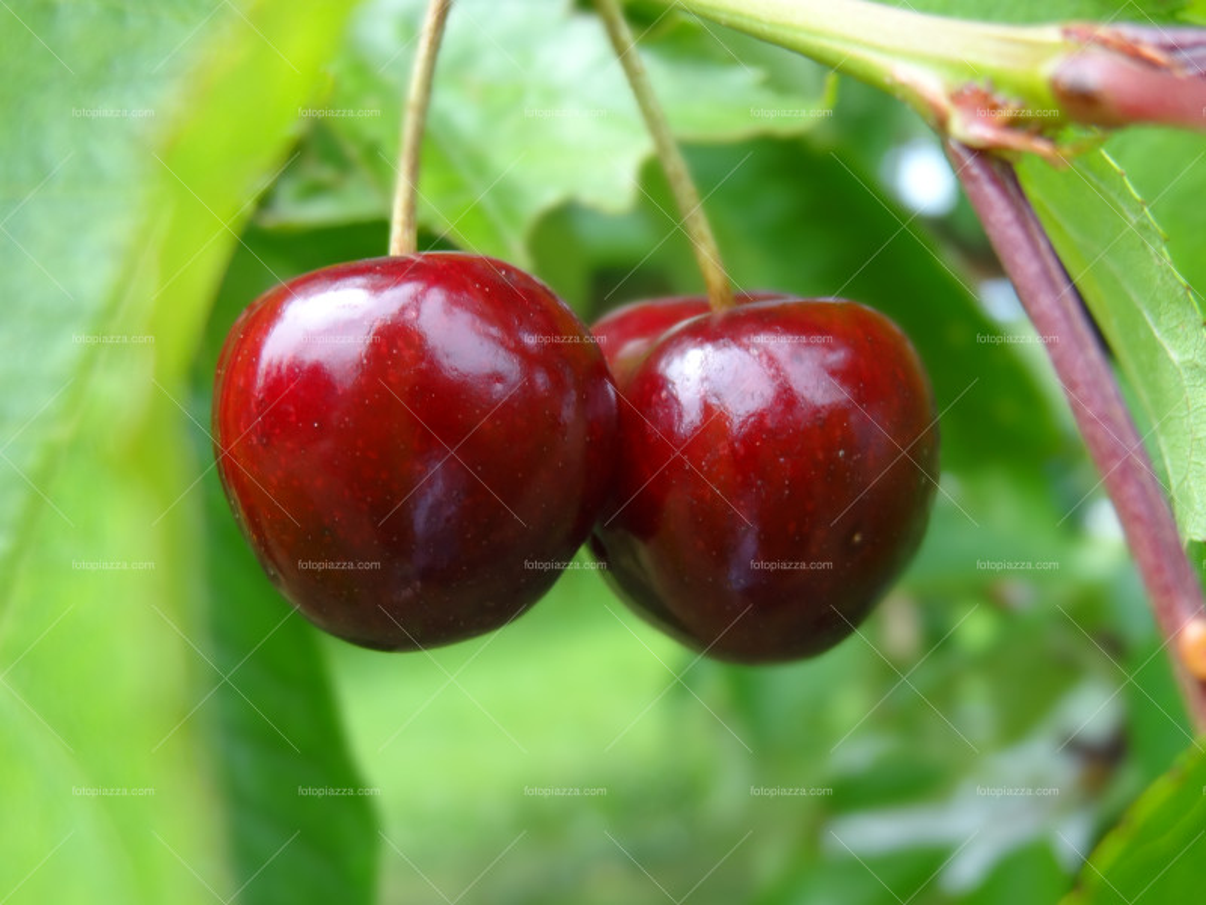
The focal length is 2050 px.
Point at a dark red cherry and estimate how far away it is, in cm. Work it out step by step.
Location: (412, 444)
Opposite edges: (213, 423), (611, 462)
Span in pixels = sqrt((611 - 213)^2 + (462 - 423)^2) = 400 px
Physical span: about 2.3 cm
Depth = focal length * physical span / span in pixels = 2050 * 2.3 / 400 = 11.8 cm
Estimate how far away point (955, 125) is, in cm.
10.7
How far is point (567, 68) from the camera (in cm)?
15.9
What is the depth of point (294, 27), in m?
0.096
